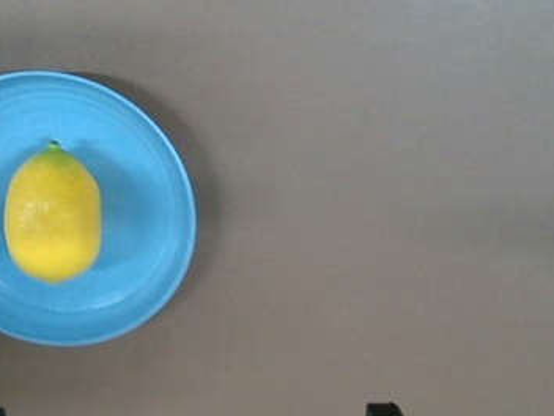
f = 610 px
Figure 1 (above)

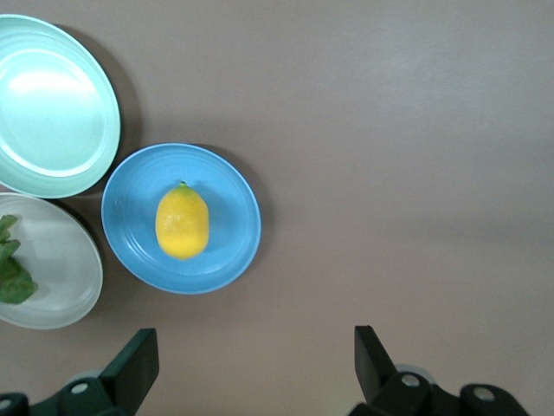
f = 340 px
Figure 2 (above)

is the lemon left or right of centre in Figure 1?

left

